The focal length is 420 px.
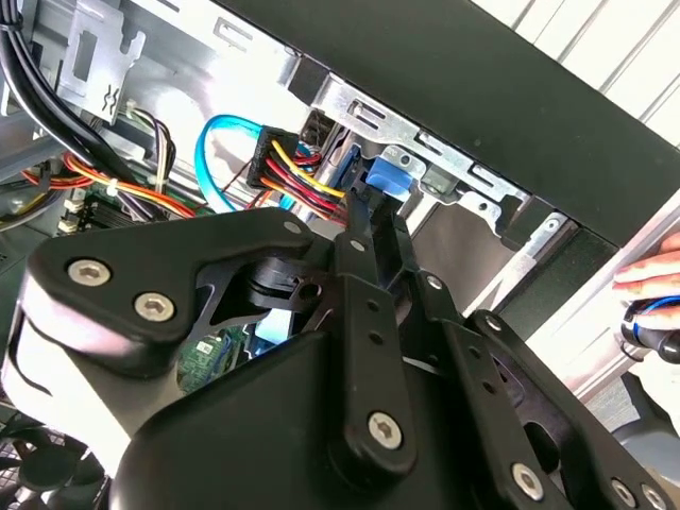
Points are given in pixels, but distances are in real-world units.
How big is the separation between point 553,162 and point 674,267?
27.2cm

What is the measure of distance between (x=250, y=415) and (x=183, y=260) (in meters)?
0.034

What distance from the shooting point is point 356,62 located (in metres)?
0.123

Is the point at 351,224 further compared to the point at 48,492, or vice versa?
the point at 48,492

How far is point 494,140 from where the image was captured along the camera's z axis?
0.133 m

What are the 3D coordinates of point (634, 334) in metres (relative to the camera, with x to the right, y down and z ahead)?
(0.256, 0.071, 0.360)

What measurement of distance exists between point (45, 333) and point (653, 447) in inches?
31.03

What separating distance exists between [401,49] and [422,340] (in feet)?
0.271

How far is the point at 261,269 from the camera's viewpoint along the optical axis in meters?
0.106

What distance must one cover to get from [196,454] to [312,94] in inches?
4.30

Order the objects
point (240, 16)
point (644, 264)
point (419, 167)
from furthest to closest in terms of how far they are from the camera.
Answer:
1. point (644, 264)
2. point (419, 167)
3. point (240, 16)

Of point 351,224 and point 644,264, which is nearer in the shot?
point 351,224

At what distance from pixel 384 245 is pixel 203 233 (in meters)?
0.071

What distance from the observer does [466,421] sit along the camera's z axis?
77mm

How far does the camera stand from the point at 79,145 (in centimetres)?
21.0

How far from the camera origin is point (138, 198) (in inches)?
9.66

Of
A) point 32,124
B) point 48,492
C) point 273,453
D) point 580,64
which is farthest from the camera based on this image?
point 48,492

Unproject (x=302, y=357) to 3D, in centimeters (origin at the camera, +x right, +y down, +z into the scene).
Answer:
(-0.7, 2.0, 8.0)

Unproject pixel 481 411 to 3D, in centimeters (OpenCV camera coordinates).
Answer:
(2.6, 2.9, 7.6)

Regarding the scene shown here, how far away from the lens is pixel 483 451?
0.069 meters

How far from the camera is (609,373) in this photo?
0.412 meters

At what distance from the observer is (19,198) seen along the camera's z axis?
1.044 ft

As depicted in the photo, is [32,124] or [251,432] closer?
[251,432]
